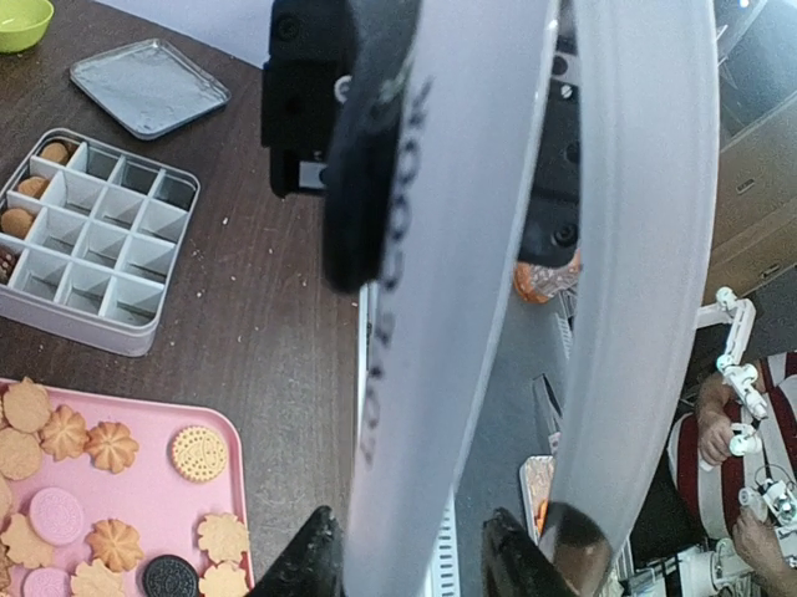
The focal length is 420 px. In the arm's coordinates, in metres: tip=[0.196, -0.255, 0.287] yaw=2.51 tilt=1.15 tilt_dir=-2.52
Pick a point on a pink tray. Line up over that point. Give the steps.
Pink tray: pixel (147, 496)
Where the gripper would land: (214, 541)
Error right in the image ≈ -0.059 m
Error up in the image ≈ 0.024 m
Image right, in the arm's axes = (cos(yaw), sin(yaw)) = (cos(2.51), sin(2.51)) = (-0.807, 0.590)
Image up, in the arm's axes = (-sin(yaw), cos(yaw)) = (-0.590, -0.807)
Move = error right × image right + error up × image up = -0.059 × (-0.807, 0.590) + 0.024 × (-0.590, -0.807) = (0.033, -0.054) m
Target = tip + move = (0.196, -0.255) + (0.033, -0.054) = (0.229, -0.309) m
Length of the move = √(0.033² + (-0.054)²) = 0.063 m
Lined up before the move (within 0.02 m)? 0.063 ≥ 0.02, so no
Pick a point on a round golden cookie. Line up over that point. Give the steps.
Round golden cookie: pixel (201, 454)
Where the gripper would land: (214, 541)
Error right in the image ≈ -0.023 m
Error up in the image ≈ 0.069 m
Image right, in the arm's axes = (cos(yaw), sin(yaw)) = (cos(2.51), sin(2.51)) = (-0.807, 0.590)
Image up, in the arm's axes = (-sin(yaw), cos(yaw)) = (-0.590, -0.807)
Move = error right × image right + error up × image up = -0.023 × (-0.807, 0.590) + 0.069 × (-0.590, -0.807) = (-0.022, -0.069) m
Target = tip + move = (0.196, -0.255) + (-0.022, -0.069) = (0.174, -0.324) m
Length of the move = √((-0.022)² + (-0.069)²) = 0.072 m
Lined up before the move (within 0.02 m)? 0.072 ≥ 0.02, so no
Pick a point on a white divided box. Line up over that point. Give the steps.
White divided box: pixel (97, 251)
Where the gripper would land: (214, 541)
Error right in the image ≈ -0.170 m
Error up in the image ≈ 0.207 m
Image right, in the arm's axes = (cos(yaw), sin(yaw)) = (cos(2.51), sin(2.51)) = (-0.807, 0.590)
Image up, in the arm's axes = (-sin(yaw), cos(yaw)) = (-0.590, -0.807)
Move = error right × image right + error up × image up = -0.170 × (-0.807, 0.590) + 0.207 × (-0.590, -0.807) = (0.015, -0.267) m
Target = tip + move = (0.196, -0.255) + (0.015, -0.267) = (0.211, -0.522) m
Length of the move = √(0.015² + (-0.267)²) = 0.267 m
Lined up before the move (within 0.02 m)? 0.267 ≥ 0.02, so no
